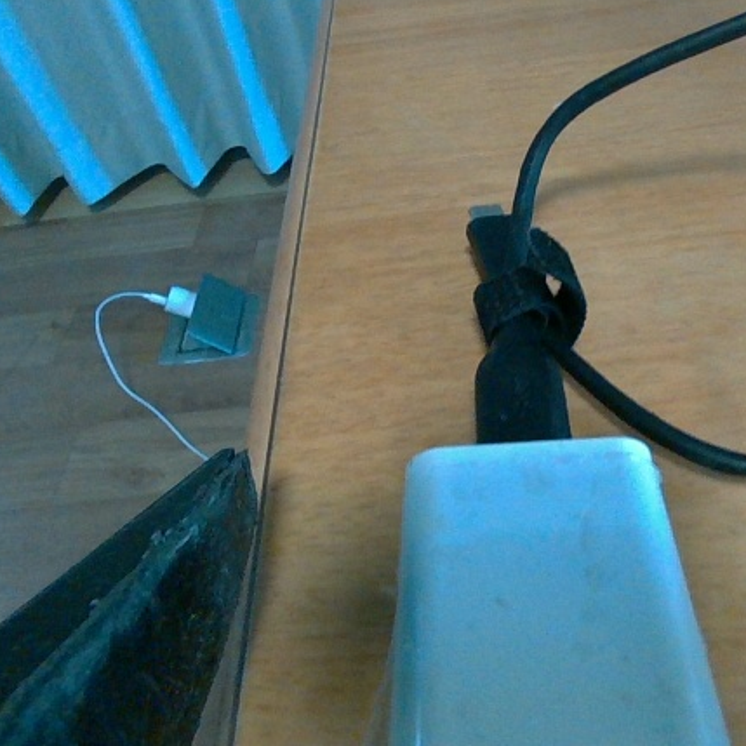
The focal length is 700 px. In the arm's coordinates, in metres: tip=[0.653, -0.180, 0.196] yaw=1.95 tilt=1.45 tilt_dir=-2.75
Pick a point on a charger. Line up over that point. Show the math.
Charger: pixel (546, 599)
Going straight down, the gripper lands at: (517, 484)
Error right in the picture ≈ 0.002 m
Error up in the picture ≈ -0.019 m
Picture right, in the arm's axes = (cos(yaw), sin(yaw)) = (cos(1.95), sin(1.95)) = (-0.370, 0.929)
Picture up, in the arm's axes = (-sin(yaw), cos(yaw)) = (-0.929, -0.370)
Move = error right * picture right + error up * picture up = 0.002 * (-0.370, 0.929) + (-0.019) * (-0.929, -0.370) = (0.017, 0.009) m
Target = tip + move = (0.653, -0.180) + (0.017, 0.009) = (0.670, -0.171) m
Distance to move = sqrt(0.017^2 + 0.009^2) = 0.019 m
Already lined up (within 0.02 m)? 0.019 < 0.02, so yes
